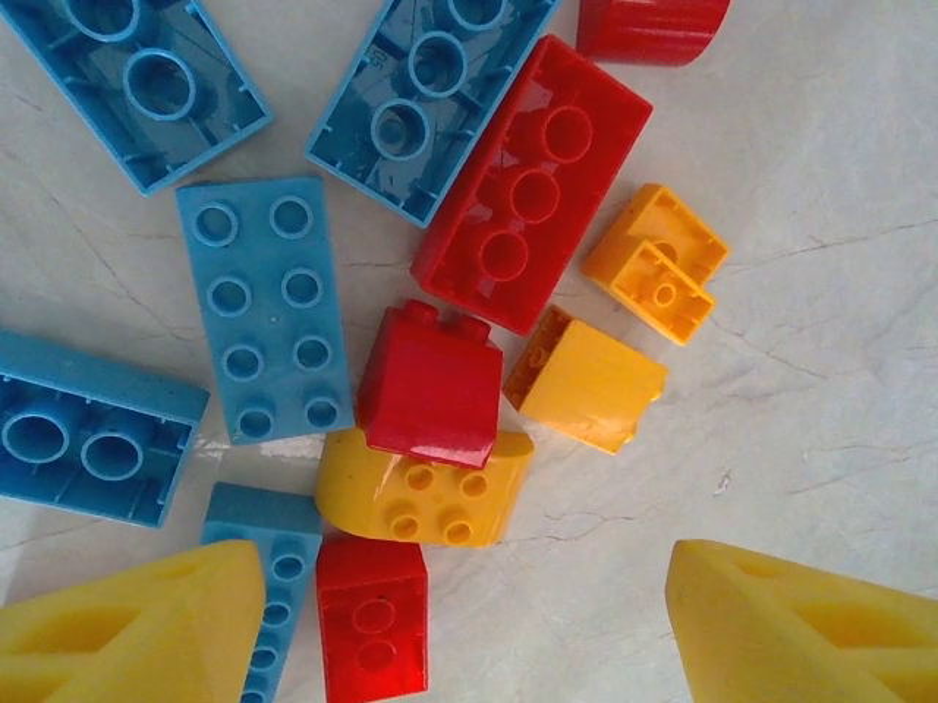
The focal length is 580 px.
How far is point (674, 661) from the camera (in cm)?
24.4
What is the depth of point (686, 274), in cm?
15.4
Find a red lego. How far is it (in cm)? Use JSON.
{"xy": [519, 208], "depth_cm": 14.2}
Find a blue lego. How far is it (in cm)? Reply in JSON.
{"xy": [434, 66], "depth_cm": 12.8}
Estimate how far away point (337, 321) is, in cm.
14.0
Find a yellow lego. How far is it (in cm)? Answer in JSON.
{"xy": [578, 381], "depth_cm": 16.7}
